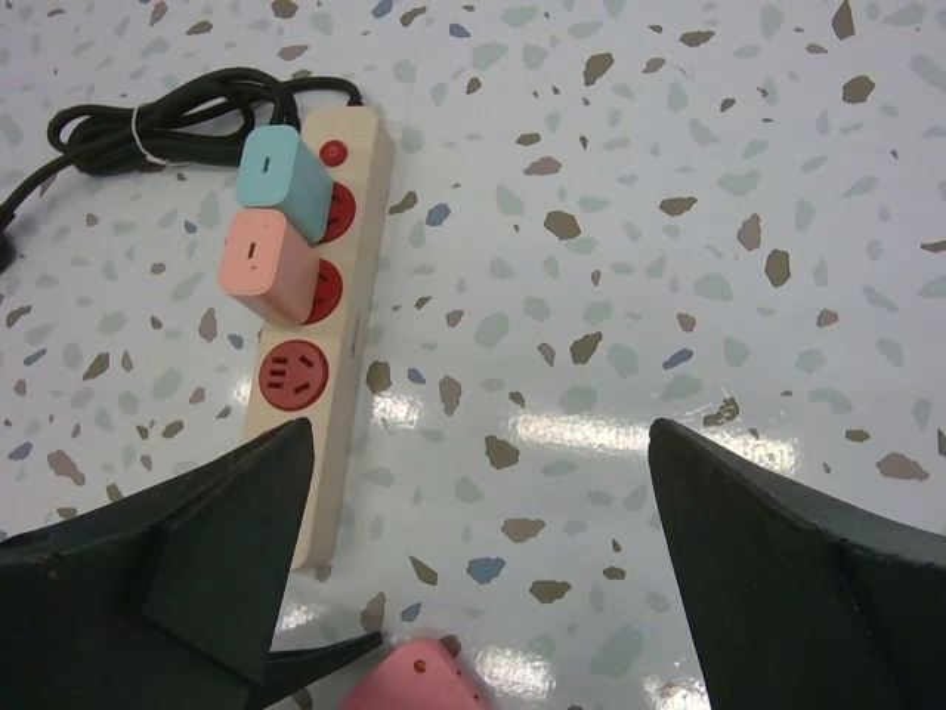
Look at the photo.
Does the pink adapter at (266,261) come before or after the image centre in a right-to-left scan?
after
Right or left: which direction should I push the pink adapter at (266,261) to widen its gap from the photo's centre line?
left
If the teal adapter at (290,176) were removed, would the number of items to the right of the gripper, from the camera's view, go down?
no
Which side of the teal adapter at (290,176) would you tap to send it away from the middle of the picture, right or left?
right
